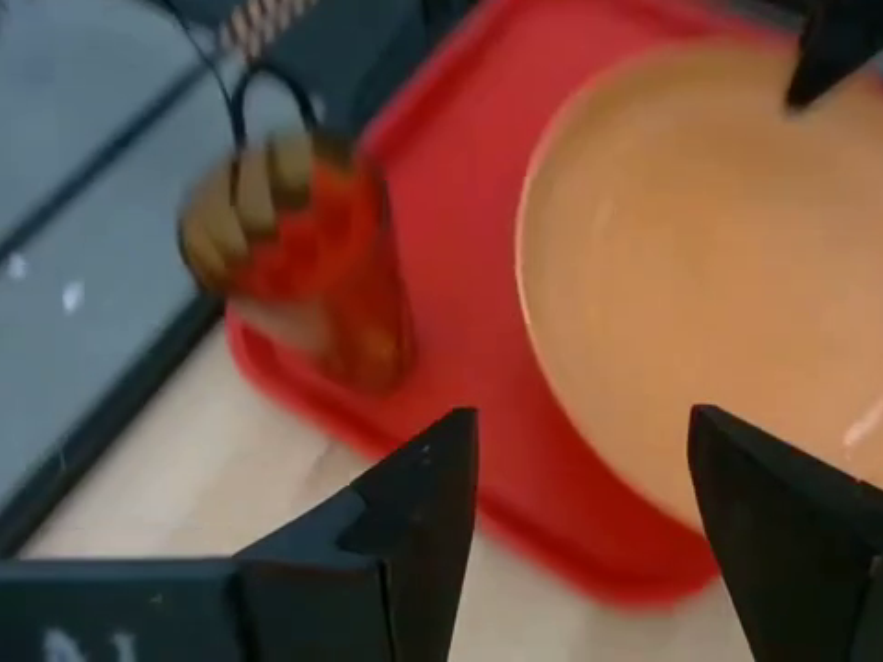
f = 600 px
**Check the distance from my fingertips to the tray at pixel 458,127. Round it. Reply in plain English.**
Around 0.41 m, I'd say.

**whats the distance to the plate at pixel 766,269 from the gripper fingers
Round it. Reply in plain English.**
Around 0.24 m to the plate at pixel 766,269.

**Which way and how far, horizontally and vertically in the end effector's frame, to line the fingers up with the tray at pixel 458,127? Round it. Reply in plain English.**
Shift 0.07 m to the left and 0.05 m up.

